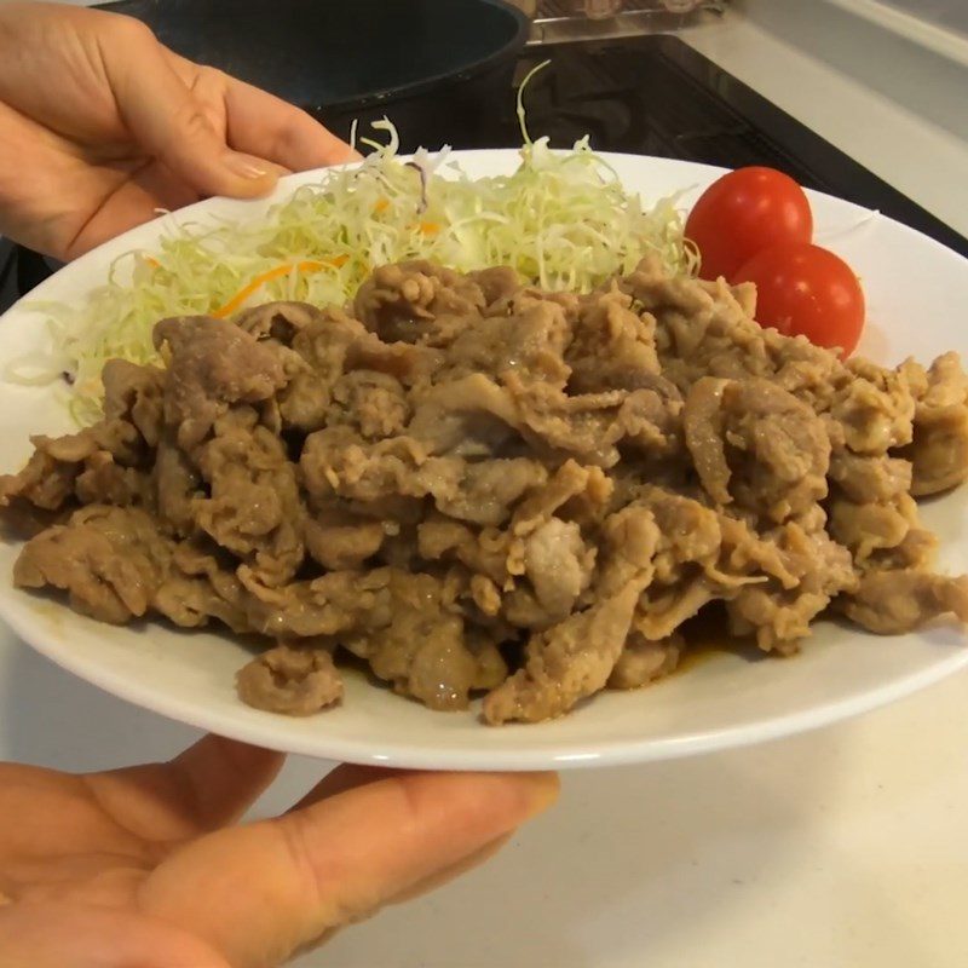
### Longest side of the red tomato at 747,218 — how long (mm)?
about 28 mm

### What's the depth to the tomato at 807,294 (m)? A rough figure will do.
about 0.34 m

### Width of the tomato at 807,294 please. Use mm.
about 29 mm

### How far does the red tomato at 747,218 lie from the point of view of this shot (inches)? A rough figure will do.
about 14 in

